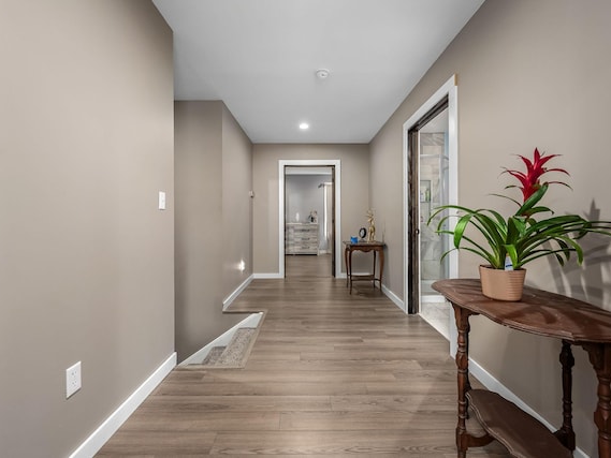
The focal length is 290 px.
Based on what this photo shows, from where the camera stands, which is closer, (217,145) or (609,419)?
(609,419)

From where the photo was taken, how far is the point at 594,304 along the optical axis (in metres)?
1.11

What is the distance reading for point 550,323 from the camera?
0.85 metres

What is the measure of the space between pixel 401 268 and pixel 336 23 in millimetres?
2601

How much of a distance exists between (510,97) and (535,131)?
0.31 meters

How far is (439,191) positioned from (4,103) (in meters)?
4.10

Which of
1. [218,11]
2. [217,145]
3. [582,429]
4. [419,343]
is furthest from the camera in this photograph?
[217,145]

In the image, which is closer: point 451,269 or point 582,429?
point 582,429

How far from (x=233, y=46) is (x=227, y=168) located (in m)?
1.55

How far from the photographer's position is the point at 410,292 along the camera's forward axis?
3272 millimetres

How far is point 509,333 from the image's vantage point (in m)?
1.61

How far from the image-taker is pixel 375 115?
150 inches

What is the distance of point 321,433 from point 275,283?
11.3 feet

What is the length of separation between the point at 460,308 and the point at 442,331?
5.81 ft

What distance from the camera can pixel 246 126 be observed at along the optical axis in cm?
430

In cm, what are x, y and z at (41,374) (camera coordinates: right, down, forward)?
(-96, 53, 110)

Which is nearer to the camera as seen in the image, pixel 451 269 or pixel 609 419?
pixel 609 419

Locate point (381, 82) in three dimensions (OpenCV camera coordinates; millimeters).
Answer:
(768, -1470, 2885)

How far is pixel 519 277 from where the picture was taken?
106cm

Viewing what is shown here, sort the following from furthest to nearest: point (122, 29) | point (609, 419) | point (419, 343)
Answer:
point (419, 343) → point (122, 29) → point (609, 419)

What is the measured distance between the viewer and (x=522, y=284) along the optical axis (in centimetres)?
108

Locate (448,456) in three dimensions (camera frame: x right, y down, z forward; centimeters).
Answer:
(64, 102, 129)

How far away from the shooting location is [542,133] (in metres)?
1.36
